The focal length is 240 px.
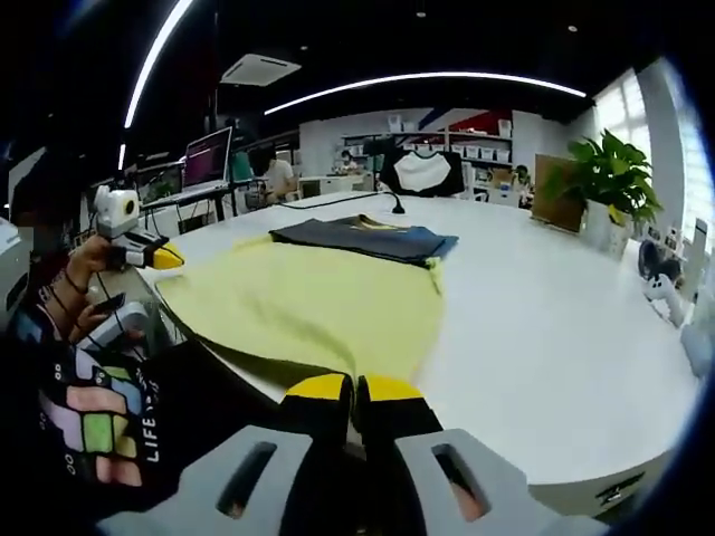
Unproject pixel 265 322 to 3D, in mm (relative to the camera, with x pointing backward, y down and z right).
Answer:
(-196, 49, -79)

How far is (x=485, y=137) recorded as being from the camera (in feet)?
12.52

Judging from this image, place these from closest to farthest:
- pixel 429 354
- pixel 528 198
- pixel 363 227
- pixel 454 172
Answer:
1. pixel 429 354
2. pixel 363 227
3. pixel 454 172
4. pixel 528 198

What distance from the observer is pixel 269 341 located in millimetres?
172

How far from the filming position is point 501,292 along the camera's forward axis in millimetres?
237

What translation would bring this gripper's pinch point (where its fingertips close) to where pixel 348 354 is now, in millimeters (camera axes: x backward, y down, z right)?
(-29, 5, -16)

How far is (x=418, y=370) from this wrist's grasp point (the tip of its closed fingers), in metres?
0.04

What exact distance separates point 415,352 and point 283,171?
261.6cm

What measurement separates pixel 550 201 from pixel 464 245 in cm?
59.2

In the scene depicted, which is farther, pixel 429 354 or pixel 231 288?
pixel 231 288

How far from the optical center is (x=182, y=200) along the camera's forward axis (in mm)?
608

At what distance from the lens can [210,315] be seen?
202 millimetres

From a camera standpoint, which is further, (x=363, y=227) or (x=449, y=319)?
(x=363, y=227)

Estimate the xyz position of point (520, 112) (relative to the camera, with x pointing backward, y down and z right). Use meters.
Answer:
(-3.199, -3.261, 3.471)

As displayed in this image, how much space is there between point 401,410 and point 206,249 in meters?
0.48

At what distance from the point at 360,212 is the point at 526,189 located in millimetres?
2989

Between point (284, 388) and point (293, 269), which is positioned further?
point (293, 269)

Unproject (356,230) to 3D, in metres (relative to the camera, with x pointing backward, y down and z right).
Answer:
(-0.467, -0.074, 0.005)

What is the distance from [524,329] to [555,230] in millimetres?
635

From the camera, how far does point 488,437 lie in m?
0.09

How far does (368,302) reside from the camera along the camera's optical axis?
0.23 meters

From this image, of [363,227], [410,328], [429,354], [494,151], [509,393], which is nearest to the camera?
[509,393]

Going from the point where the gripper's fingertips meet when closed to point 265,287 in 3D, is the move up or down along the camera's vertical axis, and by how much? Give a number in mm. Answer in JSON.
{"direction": "up", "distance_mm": 32}

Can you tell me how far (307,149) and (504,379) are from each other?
6892 mm

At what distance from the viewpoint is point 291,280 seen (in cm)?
27.6

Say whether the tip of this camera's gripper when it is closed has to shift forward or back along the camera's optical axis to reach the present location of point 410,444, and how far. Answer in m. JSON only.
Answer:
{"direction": "back", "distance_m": 0.076}

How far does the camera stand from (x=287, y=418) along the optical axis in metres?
0.07
